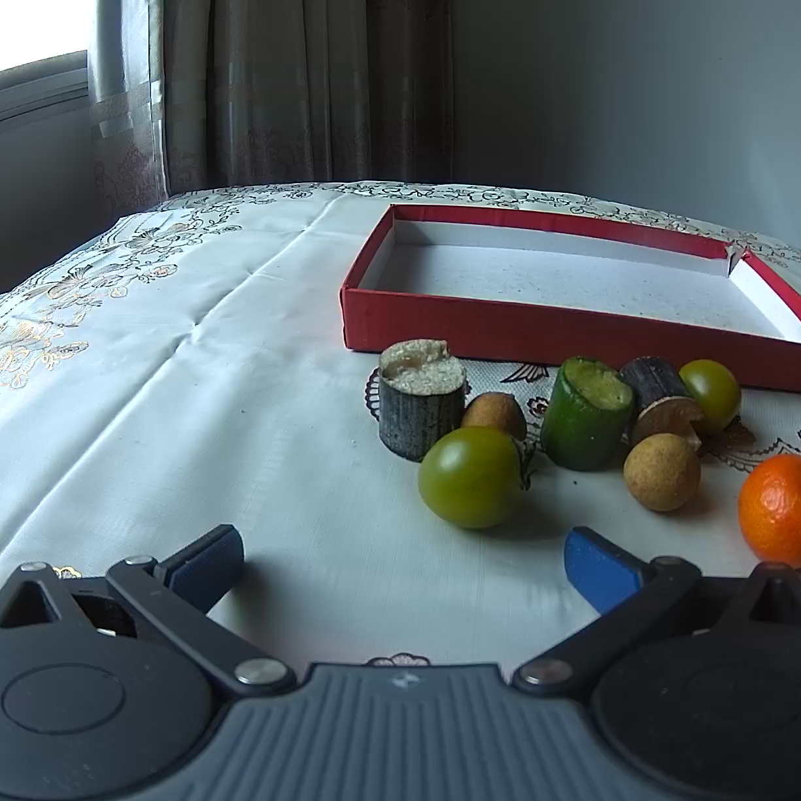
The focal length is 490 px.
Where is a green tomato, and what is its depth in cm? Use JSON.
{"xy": [471, 470], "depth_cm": 14.6}
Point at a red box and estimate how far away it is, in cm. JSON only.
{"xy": [507, 284], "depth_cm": 31.4}
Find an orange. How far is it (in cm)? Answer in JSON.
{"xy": [786, 500], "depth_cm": 12.8}
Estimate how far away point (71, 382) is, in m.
0.228
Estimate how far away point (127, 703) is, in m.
0.048
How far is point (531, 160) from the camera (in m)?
1.099
